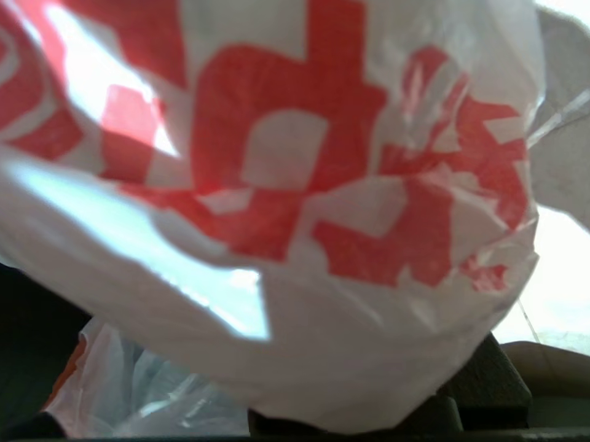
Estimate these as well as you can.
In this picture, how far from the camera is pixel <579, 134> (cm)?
28.9

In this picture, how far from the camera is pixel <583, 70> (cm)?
26.1

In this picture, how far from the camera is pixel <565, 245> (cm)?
35.4

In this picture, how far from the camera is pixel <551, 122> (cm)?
29.1

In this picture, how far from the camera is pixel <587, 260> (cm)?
35.8

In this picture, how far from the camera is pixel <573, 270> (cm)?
37.0

